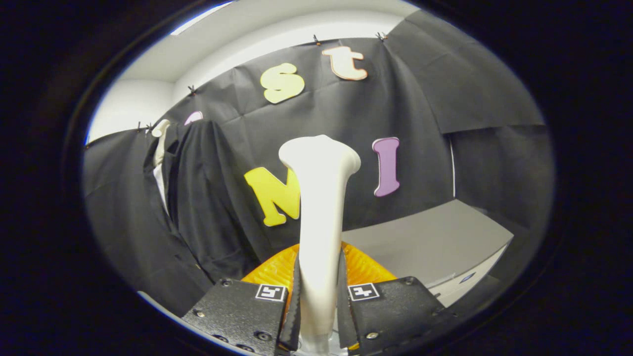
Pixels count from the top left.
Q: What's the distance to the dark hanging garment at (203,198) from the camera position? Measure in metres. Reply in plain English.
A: I'd estimate 0.258 metres.
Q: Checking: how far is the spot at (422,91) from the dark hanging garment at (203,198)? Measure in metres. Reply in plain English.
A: It comes to 0.873 metres.
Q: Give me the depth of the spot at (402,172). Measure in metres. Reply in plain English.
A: 0.651 metres or so.
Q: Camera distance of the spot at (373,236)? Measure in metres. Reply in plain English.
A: Roughly 0.420 metres from the viewpoint.
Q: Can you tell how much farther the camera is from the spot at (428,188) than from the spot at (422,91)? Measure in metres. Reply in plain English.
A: Roughly 0.156 metres farther from the camera.
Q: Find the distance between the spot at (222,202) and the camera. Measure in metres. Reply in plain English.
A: Roughly 0.275 metres from the viewpoint.
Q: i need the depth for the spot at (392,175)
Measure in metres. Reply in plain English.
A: Around 0.657 metres.
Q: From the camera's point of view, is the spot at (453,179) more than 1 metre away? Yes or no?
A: no
